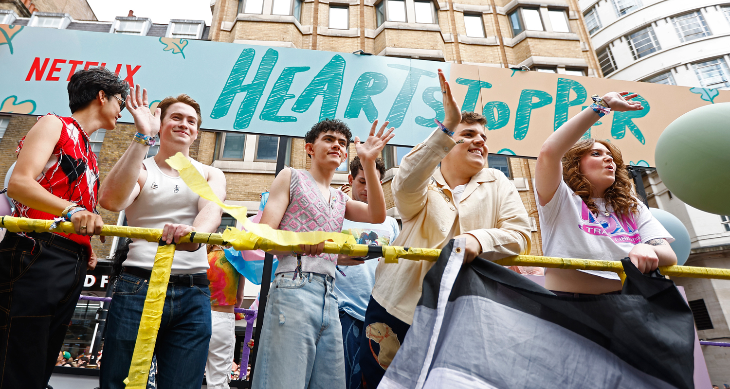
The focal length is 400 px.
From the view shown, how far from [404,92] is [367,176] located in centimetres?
279

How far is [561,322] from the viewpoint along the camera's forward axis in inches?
50.0

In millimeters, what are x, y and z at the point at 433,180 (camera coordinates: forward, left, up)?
(2020, -344, 70)

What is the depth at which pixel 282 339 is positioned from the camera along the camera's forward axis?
1.59 meters

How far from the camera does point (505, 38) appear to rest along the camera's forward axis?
14.3 metres

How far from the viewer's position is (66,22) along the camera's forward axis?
16.2m

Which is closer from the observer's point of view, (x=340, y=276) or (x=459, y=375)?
(x=459, y=375)

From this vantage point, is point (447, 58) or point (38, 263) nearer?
point (38, 263)

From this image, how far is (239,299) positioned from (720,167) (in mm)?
3887

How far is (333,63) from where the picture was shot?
14.7ft

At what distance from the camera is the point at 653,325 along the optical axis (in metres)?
1.22

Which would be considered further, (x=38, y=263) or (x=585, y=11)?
(x=585, y=11)

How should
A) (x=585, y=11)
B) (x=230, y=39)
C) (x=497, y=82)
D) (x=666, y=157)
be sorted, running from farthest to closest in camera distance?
(x=585, y=11)
(x=230, y=39)
(x=497, y=82)
(x=666, y=157)

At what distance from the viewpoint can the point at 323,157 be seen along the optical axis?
2162 mm

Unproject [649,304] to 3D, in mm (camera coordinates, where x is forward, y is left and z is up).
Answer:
(1291, -916, -355)

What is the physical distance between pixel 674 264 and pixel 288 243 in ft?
5.02

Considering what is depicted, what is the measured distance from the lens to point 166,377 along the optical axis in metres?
1.67

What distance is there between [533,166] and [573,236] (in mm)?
11100

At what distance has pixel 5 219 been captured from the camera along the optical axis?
55.2 inches

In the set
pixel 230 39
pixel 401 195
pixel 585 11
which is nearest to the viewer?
pixel 401 195

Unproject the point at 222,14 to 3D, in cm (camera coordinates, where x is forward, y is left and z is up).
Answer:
(1332, 475, 597)

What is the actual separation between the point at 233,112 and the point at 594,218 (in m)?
3.32

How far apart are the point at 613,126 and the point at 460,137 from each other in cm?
362
